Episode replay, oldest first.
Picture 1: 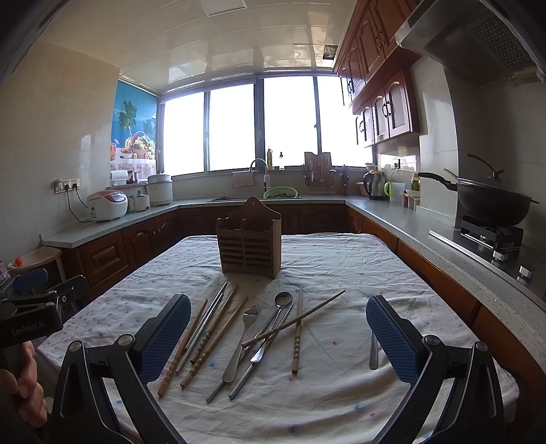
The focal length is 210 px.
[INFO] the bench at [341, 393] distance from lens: 7 inches
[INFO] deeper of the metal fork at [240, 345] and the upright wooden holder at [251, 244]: The upright wooden holder
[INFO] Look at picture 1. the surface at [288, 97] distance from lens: 83 inches
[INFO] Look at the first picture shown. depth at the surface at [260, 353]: 10 inches
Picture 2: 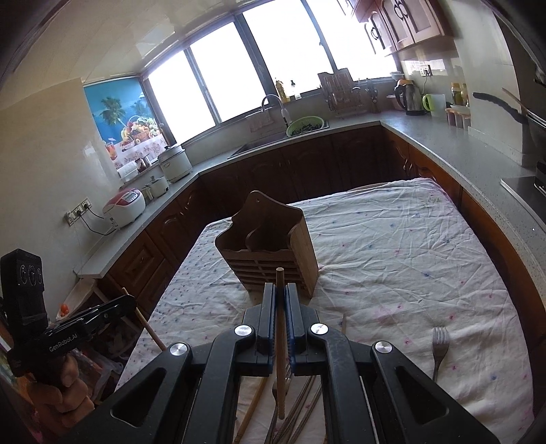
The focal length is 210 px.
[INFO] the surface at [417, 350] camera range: 8 inches
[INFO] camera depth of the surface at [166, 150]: 63 inches
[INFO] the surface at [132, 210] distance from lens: 46 inches
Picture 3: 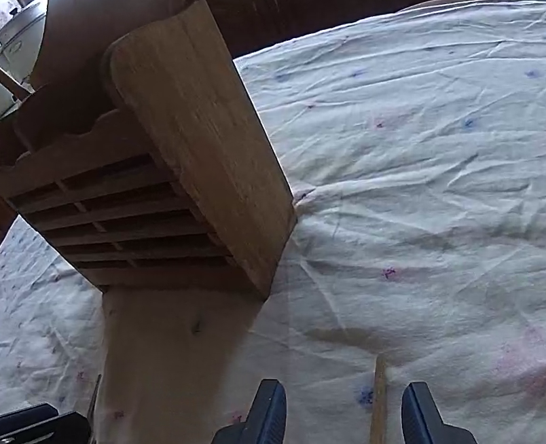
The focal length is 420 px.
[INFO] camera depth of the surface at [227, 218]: 7 inches
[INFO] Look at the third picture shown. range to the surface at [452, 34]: 13 inches
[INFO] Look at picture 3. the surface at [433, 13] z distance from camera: 15 inches
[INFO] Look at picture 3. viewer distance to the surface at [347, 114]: 12 inches
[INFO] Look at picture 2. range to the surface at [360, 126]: 46 inches
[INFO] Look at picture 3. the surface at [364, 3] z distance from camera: 46 inches
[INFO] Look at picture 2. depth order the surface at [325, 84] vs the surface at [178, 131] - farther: The surface at [178, 131]
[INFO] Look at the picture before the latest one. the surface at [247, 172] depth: 61 inches
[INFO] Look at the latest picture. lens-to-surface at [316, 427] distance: 6 inches
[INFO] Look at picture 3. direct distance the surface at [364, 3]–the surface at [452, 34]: 38 inches
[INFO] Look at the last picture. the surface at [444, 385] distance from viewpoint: 6 inches
